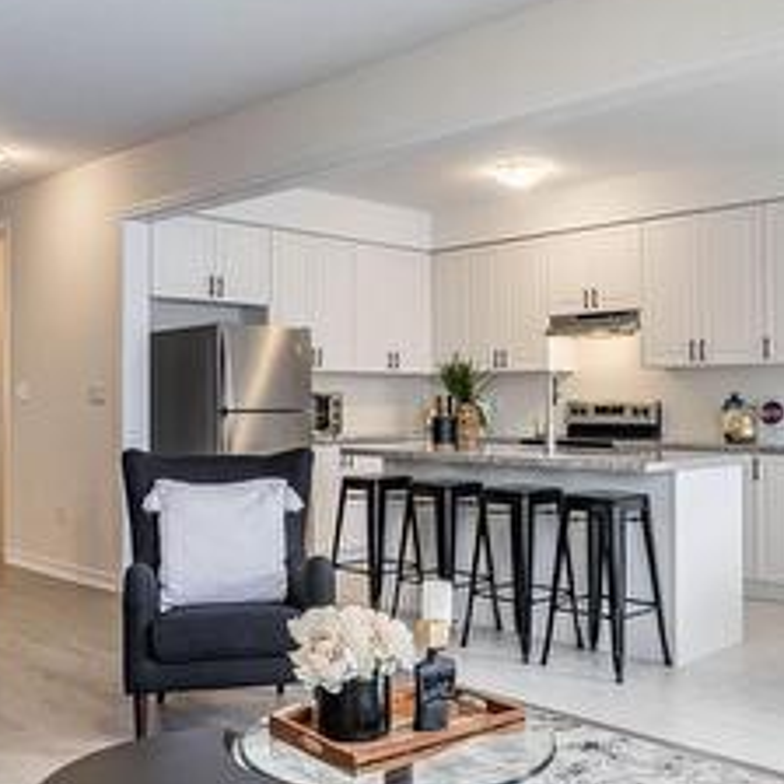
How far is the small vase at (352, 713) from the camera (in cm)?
220.9
